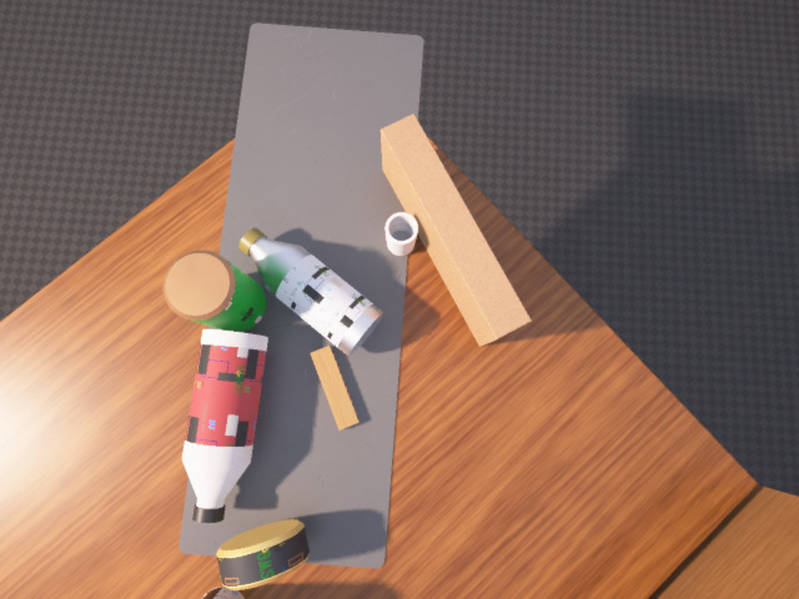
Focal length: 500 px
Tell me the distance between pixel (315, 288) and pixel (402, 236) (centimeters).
13.0
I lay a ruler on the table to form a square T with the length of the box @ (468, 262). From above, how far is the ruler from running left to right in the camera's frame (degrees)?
31
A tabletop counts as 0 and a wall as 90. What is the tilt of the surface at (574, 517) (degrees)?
0
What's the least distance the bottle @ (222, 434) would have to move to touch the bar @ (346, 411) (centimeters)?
4.7
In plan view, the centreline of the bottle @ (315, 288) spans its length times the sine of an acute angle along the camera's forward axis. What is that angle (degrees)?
39
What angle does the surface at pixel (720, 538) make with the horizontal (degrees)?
90
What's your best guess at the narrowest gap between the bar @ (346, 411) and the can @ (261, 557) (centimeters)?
9.7
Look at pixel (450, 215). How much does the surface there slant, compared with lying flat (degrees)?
0
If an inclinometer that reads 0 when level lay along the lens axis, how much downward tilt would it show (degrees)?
81
